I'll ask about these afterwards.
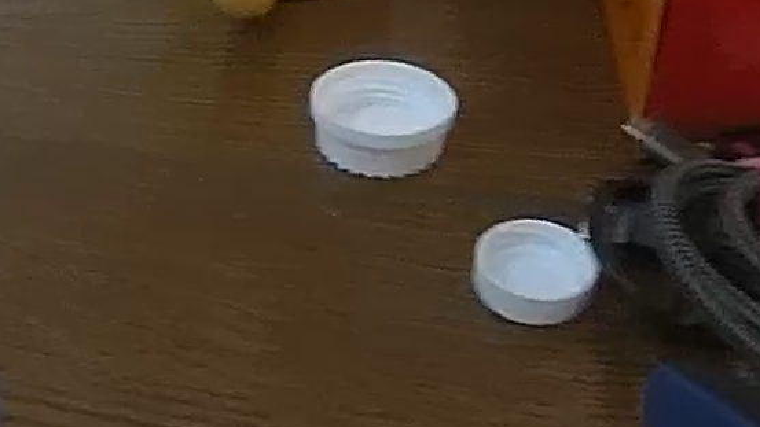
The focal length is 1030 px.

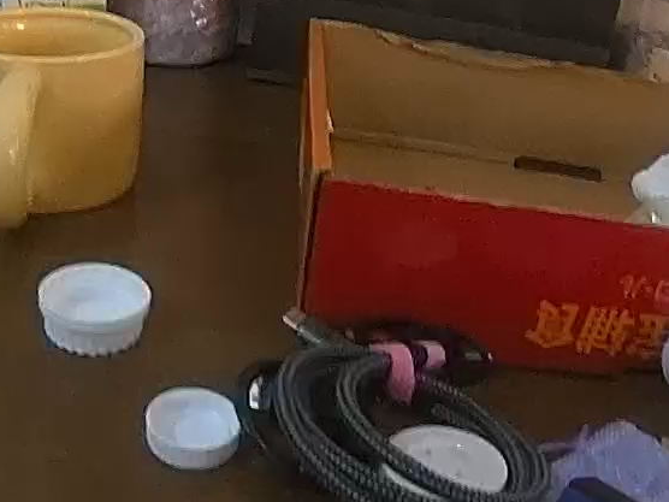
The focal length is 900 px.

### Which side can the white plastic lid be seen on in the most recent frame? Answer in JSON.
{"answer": "left"}

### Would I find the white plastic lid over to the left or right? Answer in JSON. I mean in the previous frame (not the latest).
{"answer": "right"}

